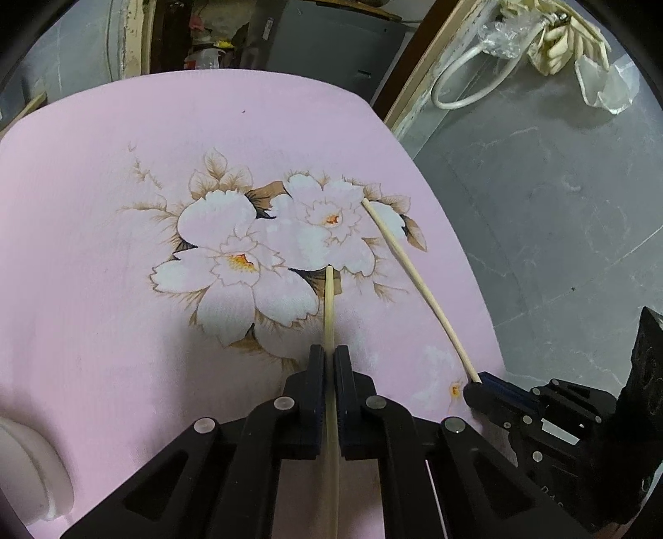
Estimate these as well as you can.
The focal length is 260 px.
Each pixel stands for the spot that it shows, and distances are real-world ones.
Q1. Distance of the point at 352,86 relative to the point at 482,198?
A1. 0.702 m

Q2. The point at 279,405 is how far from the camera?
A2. 0.076 m

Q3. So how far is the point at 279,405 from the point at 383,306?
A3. 0.094 m

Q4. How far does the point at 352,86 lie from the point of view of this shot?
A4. 0.795 m

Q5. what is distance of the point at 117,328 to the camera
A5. 0.098 m

